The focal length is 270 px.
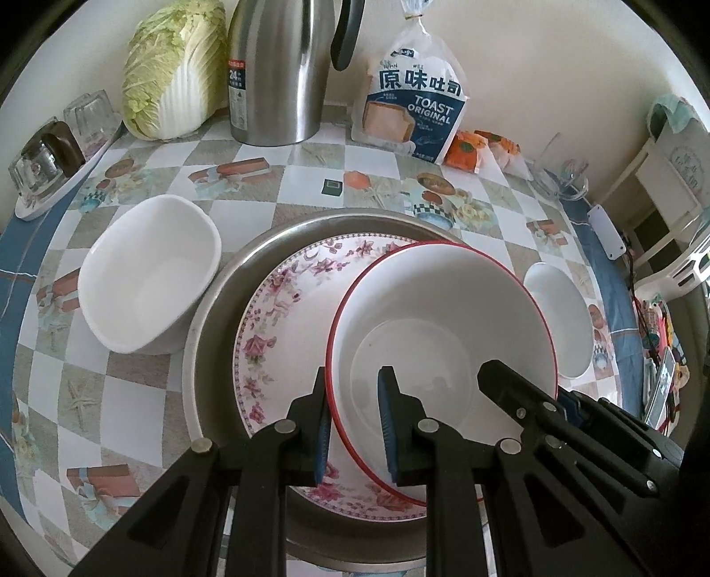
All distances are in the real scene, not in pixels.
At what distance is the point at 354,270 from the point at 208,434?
0.141 m

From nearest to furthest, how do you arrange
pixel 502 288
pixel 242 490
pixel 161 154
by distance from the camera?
pixel 242 490
pixel 502 288
pixel 161 154

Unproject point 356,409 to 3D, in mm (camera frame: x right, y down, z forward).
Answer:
(1, 56, 138)

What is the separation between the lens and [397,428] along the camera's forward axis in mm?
79

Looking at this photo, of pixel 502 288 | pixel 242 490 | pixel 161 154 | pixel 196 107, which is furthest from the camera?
pixel 161 154

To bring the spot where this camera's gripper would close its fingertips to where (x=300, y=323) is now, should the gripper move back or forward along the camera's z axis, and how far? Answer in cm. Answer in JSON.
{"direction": "forward", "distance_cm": 3.9}

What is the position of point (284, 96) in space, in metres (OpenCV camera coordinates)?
(-0.079, -0.236, 0.235)

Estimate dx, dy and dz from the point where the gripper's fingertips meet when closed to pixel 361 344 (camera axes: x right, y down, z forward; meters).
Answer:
(0.005, -0.013, 0.020)

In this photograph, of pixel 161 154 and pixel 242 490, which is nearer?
pixel 242 490

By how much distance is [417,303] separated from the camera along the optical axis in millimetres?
152

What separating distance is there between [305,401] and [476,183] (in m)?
0.369

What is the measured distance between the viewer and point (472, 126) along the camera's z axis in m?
0.395

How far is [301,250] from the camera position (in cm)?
16.7

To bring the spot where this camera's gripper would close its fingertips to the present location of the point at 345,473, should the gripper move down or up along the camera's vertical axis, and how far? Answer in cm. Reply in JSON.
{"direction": "down", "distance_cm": 5.7}

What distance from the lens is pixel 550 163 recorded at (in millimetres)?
343

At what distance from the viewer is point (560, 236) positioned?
338 mm

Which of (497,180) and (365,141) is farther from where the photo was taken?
(497,180)

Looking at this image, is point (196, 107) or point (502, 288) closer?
point (502, 288)

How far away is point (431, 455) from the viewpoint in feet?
0.226

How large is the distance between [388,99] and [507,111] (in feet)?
0.962

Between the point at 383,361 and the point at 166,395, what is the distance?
160mm

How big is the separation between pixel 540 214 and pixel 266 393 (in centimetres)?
45.0

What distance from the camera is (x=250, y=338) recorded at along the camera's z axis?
14.0 cm

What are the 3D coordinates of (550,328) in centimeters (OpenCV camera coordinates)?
(20.2, 2.4, 22.6)

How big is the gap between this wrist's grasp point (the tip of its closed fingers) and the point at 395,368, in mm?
31

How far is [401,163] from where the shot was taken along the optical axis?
1.026 ft

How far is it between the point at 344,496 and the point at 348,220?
17.4 centimetres
